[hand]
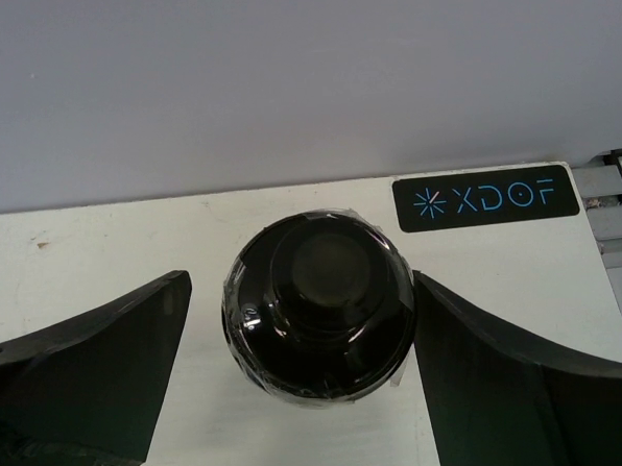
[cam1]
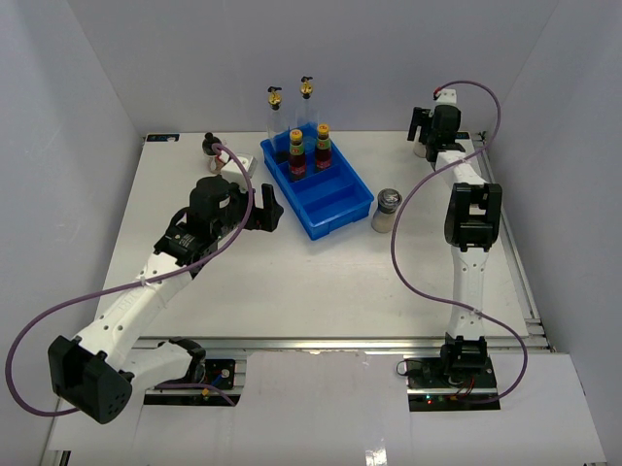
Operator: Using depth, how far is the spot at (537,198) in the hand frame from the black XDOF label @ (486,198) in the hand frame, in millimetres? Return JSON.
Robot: {"value_mm": 31}
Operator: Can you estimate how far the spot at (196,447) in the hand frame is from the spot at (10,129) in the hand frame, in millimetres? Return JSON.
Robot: {"value_mm": 172}
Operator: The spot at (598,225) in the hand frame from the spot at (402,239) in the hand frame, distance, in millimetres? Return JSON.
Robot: {"value_mm": 135}
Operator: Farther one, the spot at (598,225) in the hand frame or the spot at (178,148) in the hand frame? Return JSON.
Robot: {"value": "spot at (598,225) in the hand frame"}
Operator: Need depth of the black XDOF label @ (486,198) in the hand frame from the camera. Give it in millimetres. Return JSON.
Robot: {"value_mm": 248}
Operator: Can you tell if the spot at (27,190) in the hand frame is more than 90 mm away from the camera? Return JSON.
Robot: {"value": true}
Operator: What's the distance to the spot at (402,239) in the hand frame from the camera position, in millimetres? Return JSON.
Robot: {"value_mm": 238}
